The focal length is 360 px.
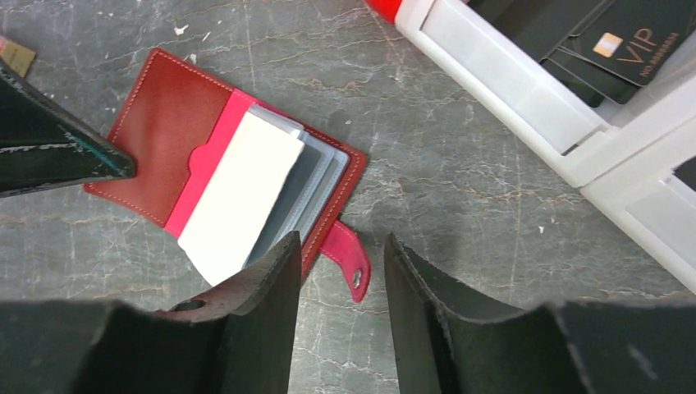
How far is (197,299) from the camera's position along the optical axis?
0.265 feet

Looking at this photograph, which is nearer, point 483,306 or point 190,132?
point 483,306

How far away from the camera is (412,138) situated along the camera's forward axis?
20.3 centimetres

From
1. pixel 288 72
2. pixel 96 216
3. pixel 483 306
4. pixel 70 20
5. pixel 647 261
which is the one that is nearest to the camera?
pixel 483 306

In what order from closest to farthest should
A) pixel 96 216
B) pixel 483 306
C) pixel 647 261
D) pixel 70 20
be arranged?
pixel 483 306
pixel 647 261
pixel 96 216
pixel 70 20

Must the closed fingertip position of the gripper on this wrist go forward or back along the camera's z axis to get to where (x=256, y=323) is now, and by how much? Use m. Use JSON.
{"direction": "back", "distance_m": 0.078}

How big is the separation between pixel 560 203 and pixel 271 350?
0.165 meters

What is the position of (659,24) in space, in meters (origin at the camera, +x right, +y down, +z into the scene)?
(0.153, -0.085, 0.172)

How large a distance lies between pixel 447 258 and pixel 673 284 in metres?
0.104

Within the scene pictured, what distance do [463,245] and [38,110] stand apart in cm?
23.3

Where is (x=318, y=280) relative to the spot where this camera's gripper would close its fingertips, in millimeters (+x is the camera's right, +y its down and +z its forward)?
(-14, 31, 58)

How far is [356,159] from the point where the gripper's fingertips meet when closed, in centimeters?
6.9

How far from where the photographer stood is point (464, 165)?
195mm

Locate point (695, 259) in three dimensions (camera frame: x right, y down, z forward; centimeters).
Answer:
(13.6, 2.4, 13.7)

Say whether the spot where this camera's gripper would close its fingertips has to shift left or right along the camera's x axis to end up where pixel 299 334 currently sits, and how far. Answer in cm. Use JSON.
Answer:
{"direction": "left", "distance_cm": 2.5}

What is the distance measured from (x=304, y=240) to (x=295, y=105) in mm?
85

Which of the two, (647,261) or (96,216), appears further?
(96,216)

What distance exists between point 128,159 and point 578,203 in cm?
25.8

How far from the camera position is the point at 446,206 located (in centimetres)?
19.5

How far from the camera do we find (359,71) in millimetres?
214

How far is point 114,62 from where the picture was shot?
0.850 feet

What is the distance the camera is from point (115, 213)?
0.808 ft

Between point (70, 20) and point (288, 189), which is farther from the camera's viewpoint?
point (70, 20)

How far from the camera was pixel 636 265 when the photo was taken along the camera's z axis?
6.77 inches

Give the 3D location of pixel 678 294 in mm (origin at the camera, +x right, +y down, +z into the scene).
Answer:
(158, 46, 167)

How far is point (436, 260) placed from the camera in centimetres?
19.4

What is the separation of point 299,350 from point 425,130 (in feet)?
0.482
